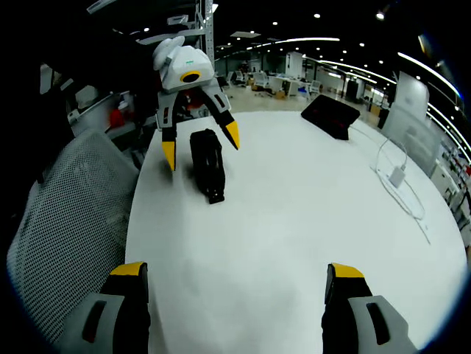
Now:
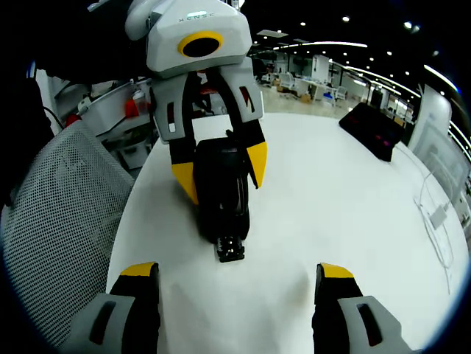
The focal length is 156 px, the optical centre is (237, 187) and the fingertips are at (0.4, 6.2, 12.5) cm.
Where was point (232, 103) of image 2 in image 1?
[212, 104]
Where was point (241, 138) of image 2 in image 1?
[220, 121]
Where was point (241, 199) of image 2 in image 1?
[220, 160]
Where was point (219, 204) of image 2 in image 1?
[206, 160]
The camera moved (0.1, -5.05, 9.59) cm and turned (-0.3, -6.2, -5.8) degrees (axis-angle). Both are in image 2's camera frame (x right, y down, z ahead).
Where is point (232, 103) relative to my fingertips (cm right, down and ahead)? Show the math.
Match in image 1: (212, 104)
Lens distortion: too large to triangulate
Depth by eye ≈ 13.1 cm
Right of the camera ≈ -0.4 cm
Down from the camera ≈ -7.8 cm
From the fingertips = (right, down, depth) - fingertips = (-0.4, -7.8, 13.1) - (0.4, 6.2, 12.5) = (-0.8, -14.0, 0.6) cm
Between the fingers? no
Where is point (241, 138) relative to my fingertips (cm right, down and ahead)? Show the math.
Match in image 1: (220, 121)
Lens distortion: too large to triangulate
Depth by eye ≈ 14.3 cm
Right of the camera = (x - centre x) × depth / focal length = (241 - 237) × 14.3 / 156 = 0.4 cm
Down from the camera = (y - centre y) × depth / focal length = (138 - 187) × 14.3 / 156 = -4.5 cm
From the fingertips = (right, down, depth) - fingertips = (0.4, -4.5, 14.3) - (0.4, 6.2, 12.5) = (0.0, -10.7, 1.8) cm
Between the fingers? no
